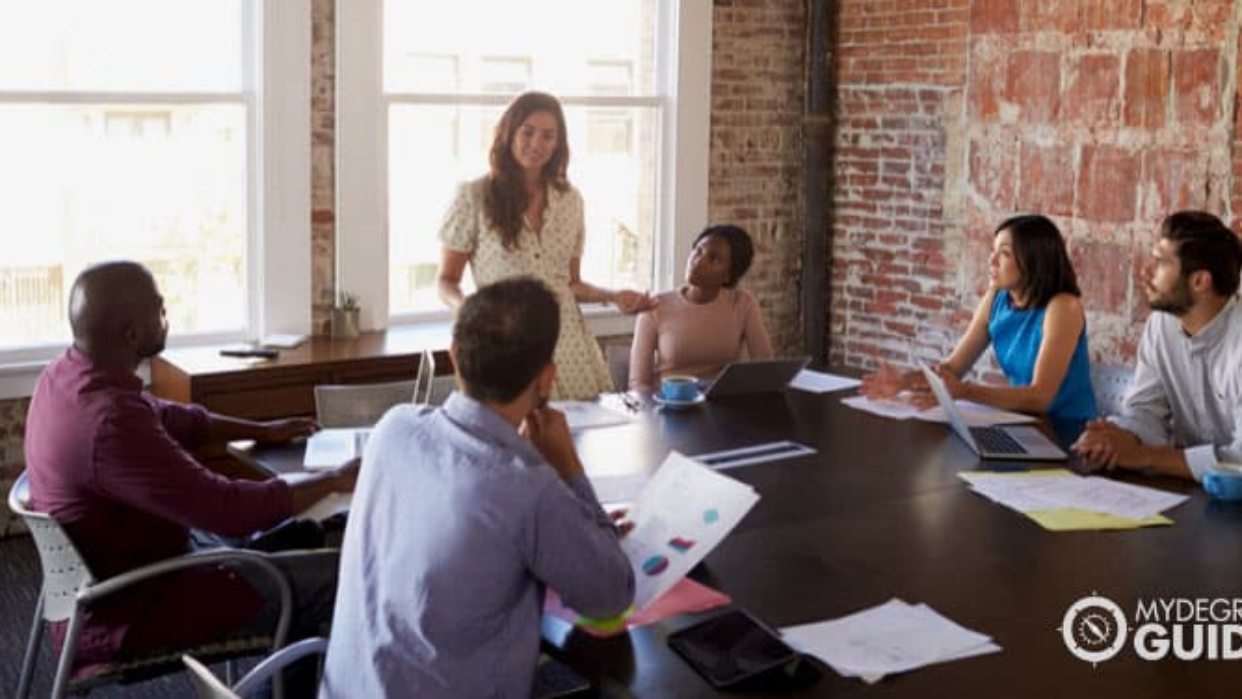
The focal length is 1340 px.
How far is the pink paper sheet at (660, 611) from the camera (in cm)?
255.3
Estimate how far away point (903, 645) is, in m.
2.418
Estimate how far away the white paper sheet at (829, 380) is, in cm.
466.4
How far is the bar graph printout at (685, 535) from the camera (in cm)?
254.7
